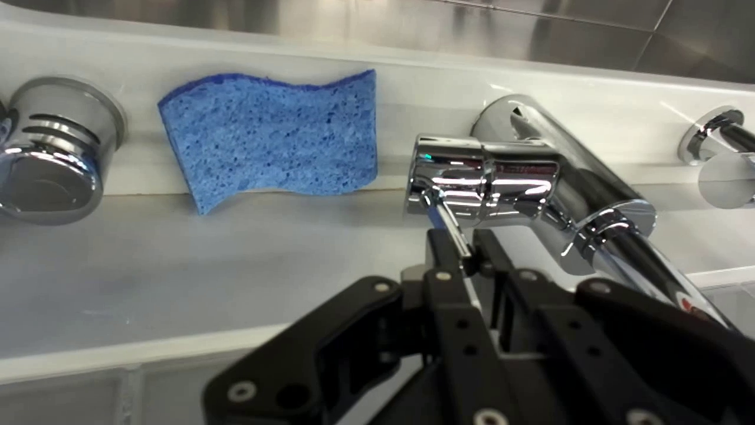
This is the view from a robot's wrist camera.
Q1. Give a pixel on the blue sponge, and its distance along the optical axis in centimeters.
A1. x=278, y=135, 23.1 cm

